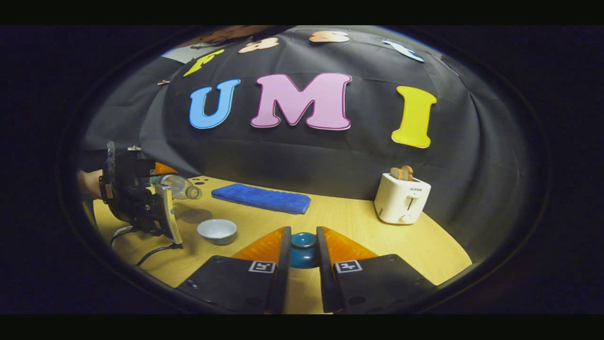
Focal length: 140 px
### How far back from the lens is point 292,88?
0.409 m

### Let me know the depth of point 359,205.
0.484 m

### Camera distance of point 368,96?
0.366 m

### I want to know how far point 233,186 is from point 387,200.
0.561 m

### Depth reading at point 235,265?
0.061 m

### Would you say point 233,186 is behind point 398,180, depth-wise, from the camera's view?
yes

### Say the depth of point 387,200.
0.347 m

